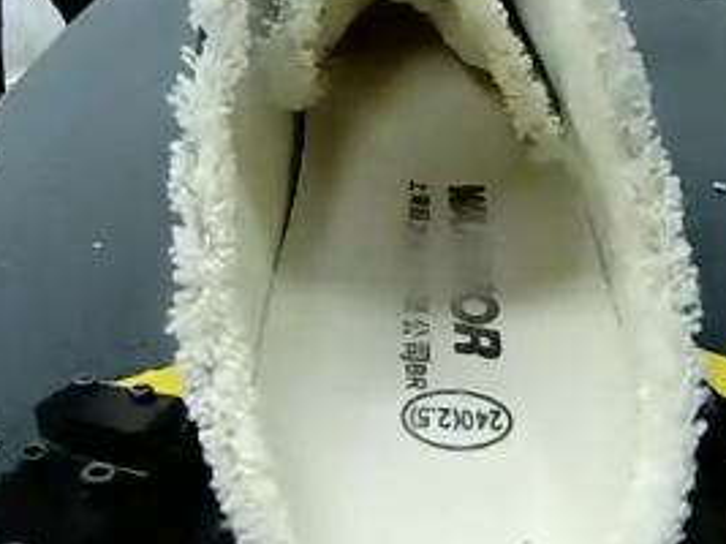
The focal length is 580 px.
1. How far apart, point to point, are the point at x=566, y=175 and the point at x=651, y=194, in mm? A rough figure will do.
A string stretched from the point at x=566, y=175 to the point at x=651, y=194 would measure 49 mm.
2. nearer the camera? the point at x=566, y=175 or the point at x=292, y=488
Weighing the point at x=566, y=175 against the point at x=292, y=488 for camera distance, the nearer is the point at x=292, y=488.
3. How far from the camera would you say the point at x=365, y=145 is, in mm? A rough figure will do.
In this image, the depth of the point at x=365, y=145 is roughly 138 mm.
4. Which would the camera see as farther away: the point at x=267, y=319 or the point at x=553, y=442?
In terms of distance to the camera, between the point at x=267, y=319 and the point at x=553, y=442 the larger belongs to the point at x=267, y=319.
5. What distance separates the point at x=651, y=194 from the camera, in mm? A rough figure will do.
The distance between the camera and the point at x=651, y=194 comes out to 74 mm.
